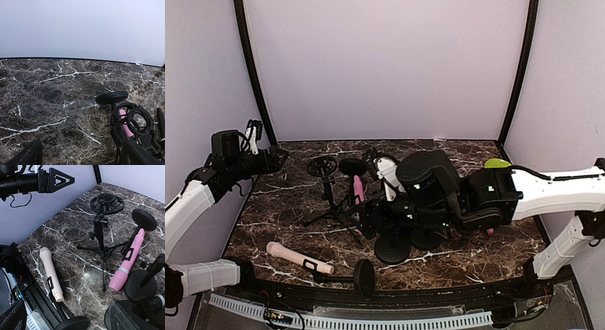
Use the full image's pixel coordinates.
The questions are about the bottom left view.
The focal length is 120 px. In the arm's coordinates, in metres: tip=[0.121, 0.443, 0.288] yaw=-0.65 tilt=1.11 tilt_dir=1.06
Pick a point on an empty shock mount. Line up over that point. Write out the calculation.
Empty shock mount: pixel (107, 204)
Going straight down, the gripper lands at: (95, 318)
Error right in the picture: about 0.083 m
Error up in the picture: about 0.241 m
Picture right, in the arm's axes = (cos(yaw), sin(yaw)) = (cos(-0.65), sin(-0.65)) = (0.796, -0.605)
Picture up, in the arm's axes = (-sin(yaw), cos(yaw)) = (0.605, 0.796)
Move = error right * picture right + error up * picture up = 0.083 * (0.796, -0.605) + 0.241 * (0.605, 0.796) = (0.212, 0.142) m
New position = tip + move = (0.121, 0.443) + (0.212, 0.142) = (0.333, 0.585) m
Length of the move = sqrt(0.212^2 + 0.142^2) = 0.255 m
Lined up before the move (within 0.02 m)? 0.255 >= 0.02, so no
